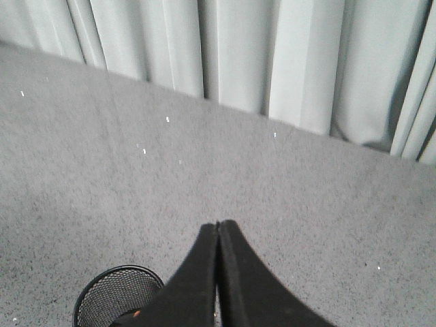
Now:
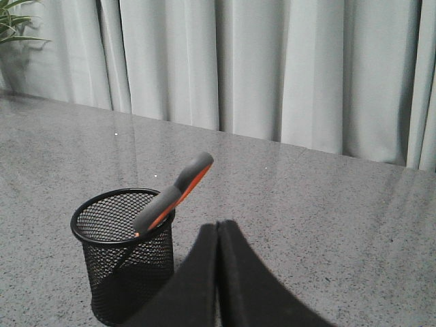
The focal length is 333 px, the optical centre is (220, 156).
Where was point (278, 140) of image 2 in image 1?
[265, 114]
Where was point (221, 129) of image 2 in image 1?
[205, 94]
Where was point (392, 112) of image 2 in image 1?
[386, 97]
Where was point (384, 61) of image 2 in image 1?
[386, 46]
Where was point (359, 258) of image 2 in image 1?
[333, 289]
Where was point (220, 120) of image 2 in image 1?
[204, 84]
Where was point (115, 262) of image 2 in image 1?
out of view
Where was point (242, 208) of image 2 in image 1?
hidden
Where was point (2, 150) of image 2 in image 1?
out of view
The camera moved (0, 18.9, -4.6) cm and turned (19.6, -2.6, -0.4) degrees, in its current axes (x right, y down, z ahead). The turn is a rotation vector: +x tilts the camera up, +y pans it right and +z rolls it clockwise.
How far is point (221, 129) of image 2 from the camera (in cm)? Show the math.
In image 1: (205, 94)
Lens distortion: small
Without the rotation = (205, 94) rotated by (-19.6, 2.6, 0.4) degrees = (220, 209)
Parallax in y = 209 − 129 = 80 px
Pixels from centre = 209 − 156 = 53 px
Depth = (focal length × move down − pixels from centre × move ahead) / parallax = (333 × 18.9 − 53 × (-4.6)) / 80 = (6293.7 − (-243.8)) / 80 = 6537.5 / 80 = 81.7 cm
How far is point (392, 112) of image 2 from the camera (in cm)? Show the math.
In image 1: (386, 97)
Lens distortion: small
Without the rotation = (386, 97) rotated by (-19.6, 2.6, 0.4) degrees = (405, 213)
Parallax in y = 213 − 112 = 101 px
Pixels from centre = 213 − 156 = 57 px
Depth = (focal length × move down − pixels from centre × move ahead) / parallax = (333 × 18.9 − 57 × (-4.6)) / 101 = (6293.7 − (-262.2)) / 101 = 6555.9 / 101 = 64.9 cm
